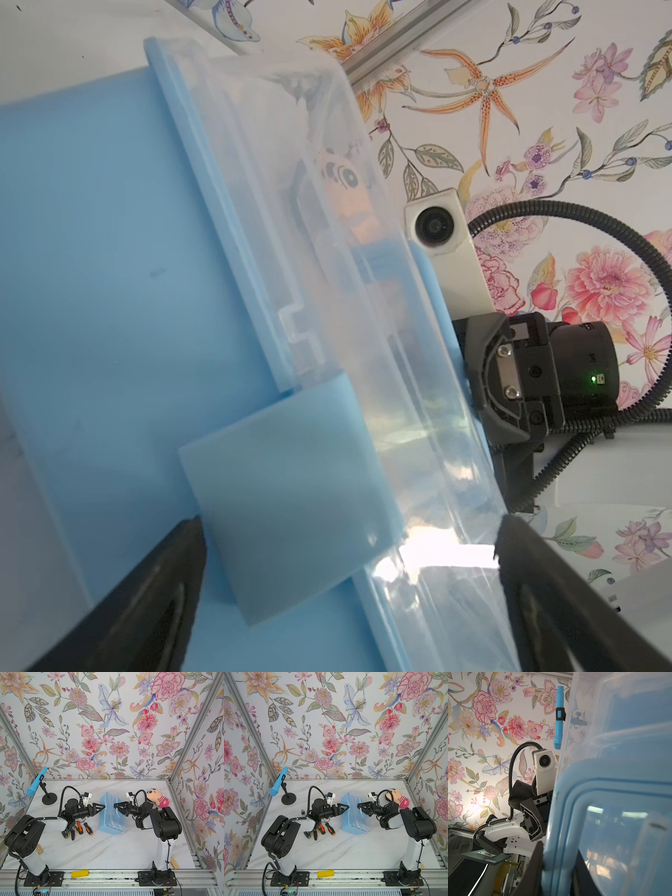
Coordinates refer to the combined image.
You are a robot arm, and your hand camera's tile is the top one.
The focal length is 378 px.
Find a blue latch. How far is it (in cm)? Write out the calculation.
Location: (285, 511)
Opposite edges: (258, 410), (332, 587)
Size in the image = sqrt((332 - 258)**2 + (587 - 410)**2) = 192 px
Physical size ~ 4.9 cm
Depth = focal length * physical size / size in the image = 378 * 4.9 / 192 = 9.6 cm
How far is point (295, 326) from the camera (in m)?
0.108
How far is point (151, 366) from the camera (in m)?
0.100
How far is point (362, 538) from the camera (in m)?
0.102
